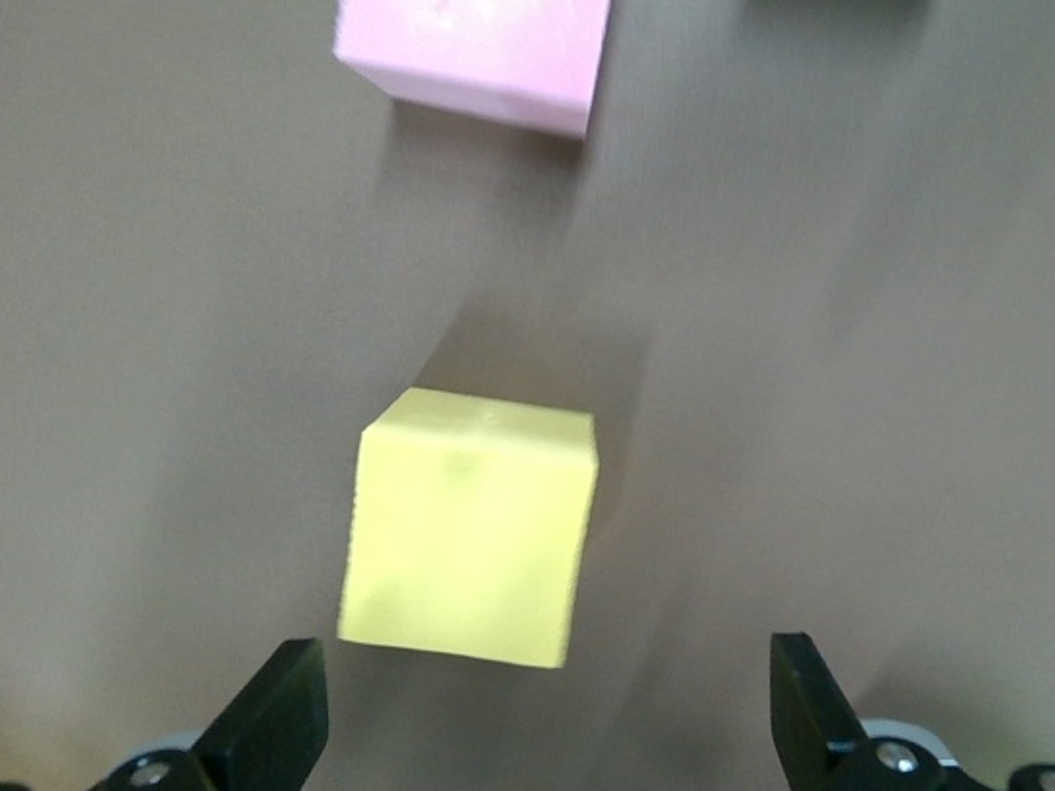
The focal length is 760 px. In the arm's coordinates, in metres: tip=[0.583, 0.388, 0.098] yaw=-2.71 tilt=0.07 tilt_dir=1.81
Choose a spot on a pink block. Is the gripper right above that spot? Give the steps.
Pink block: at (473, 0)
Spot straight below the gripper: (559, 564)
Error right in the image ~ -0.018 m
Error up in the image ~ 0.144 m
Image right, in the arm's axes = (cos(yaw), sin(yaw)) = (cos(-2.71), sin(-2.71)) = (-0.908, -0.418)
Image up, in the arm's axes = (-sin(yaw), cos(yaw)) = (0.418, -0.908)
Move = error right * image right + error up * image up = -0.018 * (-0.908, -0.418) + 0.144 * (0.418, -0.908) = (0.077, -0.123) m
Target = tip + move = (0.583, 0.388) + (0.077, -0.123) = (0.660, 0.265) m
Distance to move = sqrt(0.077**2 + (-0.123)**2) = 0.145 m
Lined up (within 0.02 m)? 0.145 >= 0.02, so no
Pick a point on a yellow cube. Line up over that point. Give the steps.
Yellow cube: at (473, 487)
Spot straight below the gripper: (559, 564)
Error right in the image ~ -0.023 m
Error up in the image ~ 0.023 m
Image right, in the arm's axes = (cos(yaw), sin(yaw)) = (cos(-2.71), sin(-2.71)) = (-0.908, -0.418)
Image up, in the arm's axes = (-sin(yaw), cos(yaw)) = (0.418, -0.908)
Move = error right * image right + error up * image up = -0.023 * (-0.908, -0.418) + 0.023 * (0.418, -0.908) = (0.030, -0.011) m
Target = tip + move = (0.583, 0.388) + (0.030, -0.011) = (0.613, 0.377) m
Distance to move = sqrt(0.030**2 + (-0.011)**2) = 0.032 m
Lined up before the move (within 0.02 m)? 0.032 >= 0.02, so no
